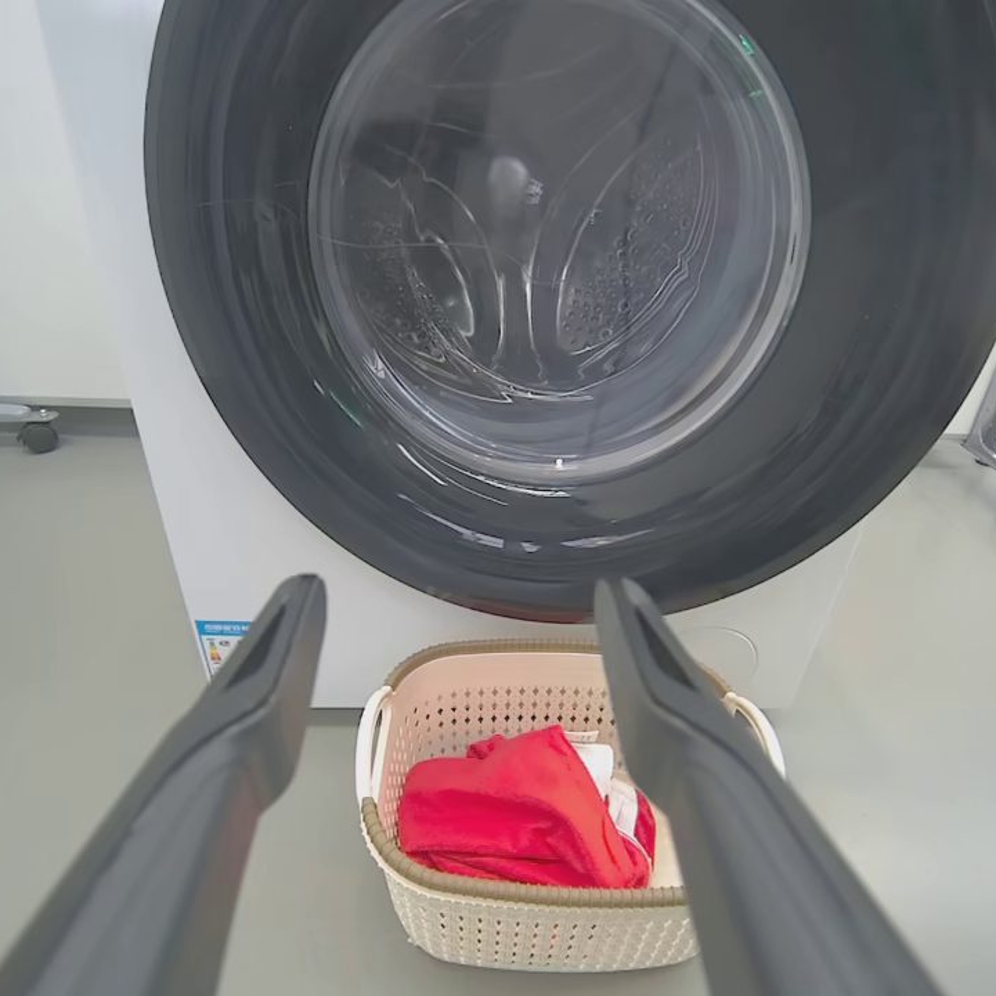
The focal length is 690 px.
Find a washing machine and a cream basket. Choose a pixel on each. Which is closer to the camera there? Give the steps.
Washing machine: pixel (560, 257), depth ≈ 48.7 cm
Cream basket: pixel (480, 689), depth ≈ 58.6 cm
Comparison: 48.7 < 58.6
Closer to the camera: washing machine
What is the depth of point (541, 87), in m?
0.42
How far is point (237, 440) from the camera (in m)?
0.48
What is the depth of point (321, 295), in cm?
47.3
